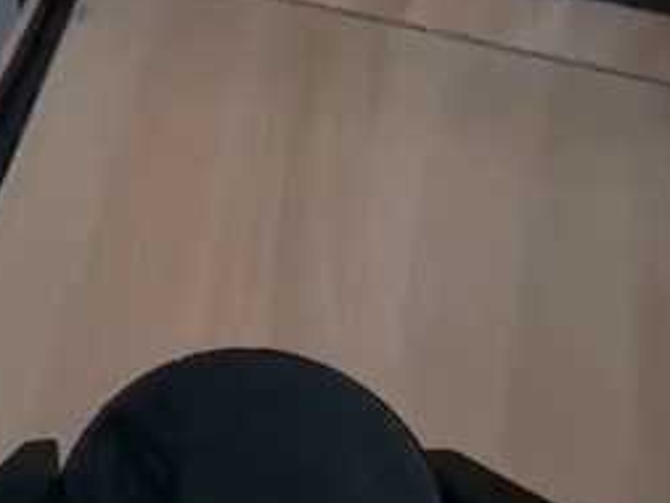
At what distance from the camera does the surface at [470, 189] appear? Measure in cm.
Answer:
It's 45.1 cm away.
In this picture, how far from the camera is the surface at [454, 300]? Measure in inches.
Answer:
I'd estimate 16.5 in.
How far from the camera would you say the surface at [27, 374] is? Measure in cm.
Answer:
Roughly 35.6 cm.
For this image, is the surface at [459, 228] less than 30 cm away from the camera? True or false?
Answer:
false
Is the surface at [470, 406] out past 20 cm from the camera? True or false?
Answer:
true
